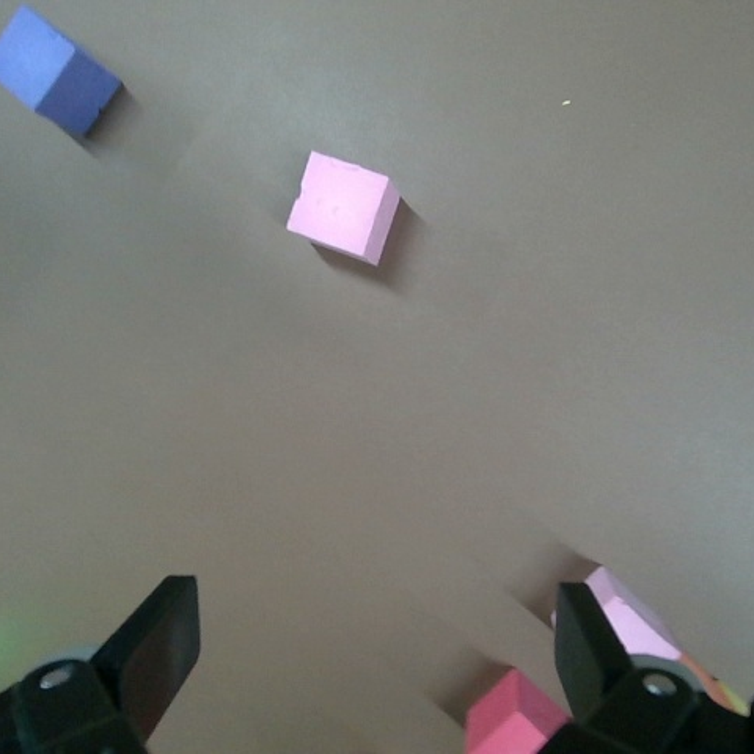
jaw alignment to the loose pink block: left 4.2 centimetres / up 16.5 centimetres
remaining stroke from the gripper tips to the loose pink block: 29.3 centimetres
